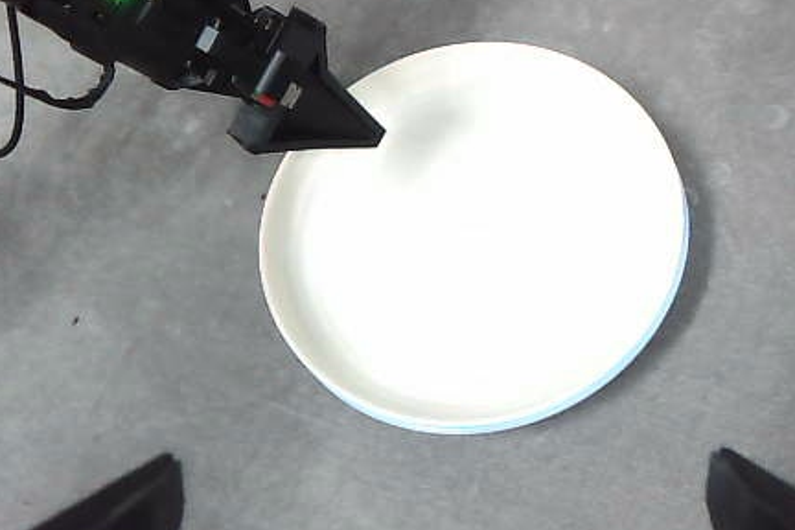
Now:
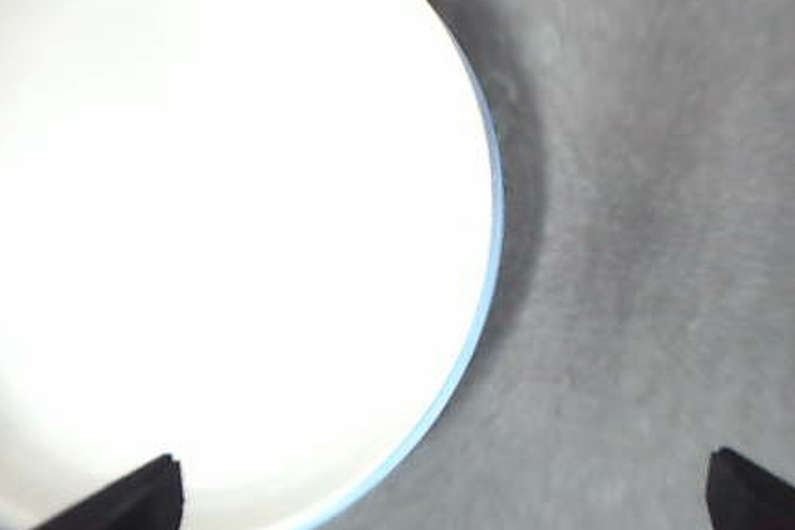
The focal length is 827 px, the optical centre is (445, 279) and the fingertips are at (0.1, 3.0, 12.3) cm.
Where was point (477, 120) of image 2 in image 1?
[678, 198]
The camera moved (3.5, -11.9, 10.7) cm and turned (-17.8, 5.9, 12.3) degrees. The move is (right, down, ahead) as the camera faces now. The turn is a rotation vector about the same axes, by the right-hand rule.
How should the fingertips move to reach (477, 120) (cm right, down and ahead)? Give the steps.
Same point in image 1: (678, 198)
Lens distortion: small
Without the rotation = (678, 198) rotated by (17.8, -5.9, -12.3) degrees = (553, -116)
Parallax in y = -116 − 120 = -236 px
Pixels from centre = -116 − 279 = -395 px
Depth = (focal length × move down − pixels from centre × move ahead) / parallax = (827 × (-11.9) − (-395) × 10.7) / (-236) = (-9841.3 − (-4226.5)) / (-236) = -5614.8 / (-236) = 23.8 cm
Right of the camera = (x − centre x) × depth / focal length = (477 − 445) × 23.8 / 827 = 0.9 cm
Down from the camera = (y − centre y) × depth / focal length = (120 − 279) × 23.8 / 827 = -4.6 cm
From the fingertips = (right, down, depth) − fingertips = (0.9, -4.6, 23.8) − (0.1, 3.0, 12.3) = (0.8, -7.6, 11.5) cm
Between the fingers? no
